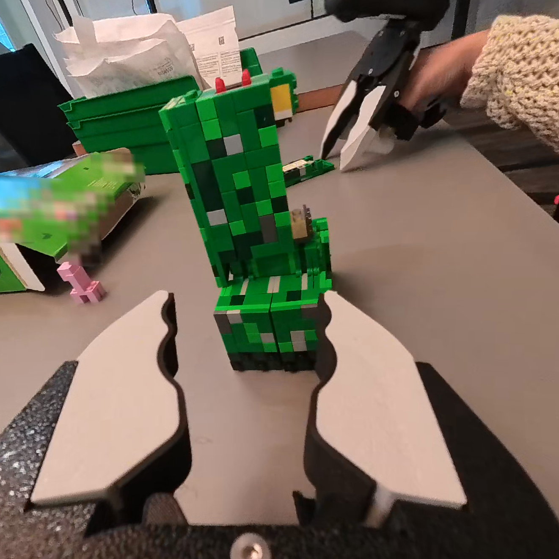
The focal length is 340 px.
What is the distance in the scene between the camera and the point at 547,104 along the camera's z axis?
13.90 inches

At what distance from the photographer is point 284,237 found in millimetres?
188

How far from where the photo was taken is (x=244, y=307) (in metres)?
0.18

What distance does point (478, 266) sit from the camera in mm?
262

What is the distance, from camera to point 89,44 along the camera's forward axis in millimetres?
482

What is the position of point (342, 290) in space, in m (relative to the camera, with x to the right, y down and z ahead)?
(0.046, 0.011, 0.265)

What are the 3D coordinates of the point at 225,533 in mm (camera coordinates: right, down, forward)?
(-8, 39, 47)

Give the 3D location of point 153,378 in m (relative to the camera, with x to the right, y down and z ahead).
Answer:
(-0.032, 0.025, 0.080)

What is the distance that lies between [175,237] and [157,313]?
0.987 feet

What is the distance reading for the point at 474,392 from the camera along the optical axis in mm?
179

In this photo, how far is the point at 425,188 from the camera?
1.241 feet

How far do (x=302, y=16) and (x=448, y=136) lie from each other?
3801 mm

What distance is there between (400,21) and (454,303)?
1.087ft

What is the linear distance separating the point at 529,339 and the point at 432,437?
0.554ft

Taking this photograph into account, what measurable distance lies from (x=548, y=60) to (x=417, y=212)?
167 mm

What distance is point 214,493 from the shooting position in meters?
0.15

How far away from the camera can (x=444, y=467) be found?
0.07m
